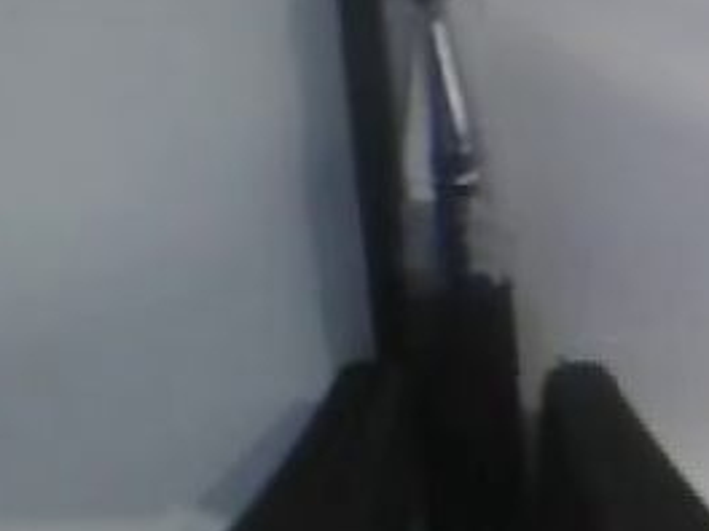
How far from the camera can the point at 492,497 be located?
11.7 cm

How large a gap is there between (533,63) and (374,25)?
0.016 m

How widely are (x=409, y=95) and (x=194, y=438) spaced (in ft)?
0.122

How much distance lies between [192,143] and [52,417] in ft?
0.090

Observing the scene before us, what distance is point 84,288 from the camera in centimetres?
12.1

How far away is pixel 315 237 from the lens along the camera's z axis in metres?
0.120

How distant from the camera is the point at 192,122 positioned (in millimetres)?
119

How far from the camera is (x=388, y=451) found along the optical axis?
105 millimetres

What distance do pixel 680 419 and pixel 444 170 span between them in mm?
34

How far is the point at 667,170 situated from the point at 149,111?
0.155ft

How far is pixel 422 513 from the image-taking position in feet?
0.390

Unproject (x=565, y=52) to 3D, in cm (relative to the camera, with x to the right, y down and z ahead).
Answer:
(1.9, -1.9, 11.8)

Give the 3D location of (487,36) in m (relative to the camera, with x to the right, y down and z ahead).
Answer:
(0.012, -0.021, 0.117)

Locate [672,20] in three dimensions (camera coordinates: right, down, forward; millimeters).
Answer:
(29, -22, 117)

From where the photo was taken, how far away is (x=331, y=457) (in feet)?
0.333

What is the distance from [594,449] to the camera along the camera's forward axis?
0.101 metres

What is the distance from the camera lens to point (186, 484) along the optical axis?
12.4 cm
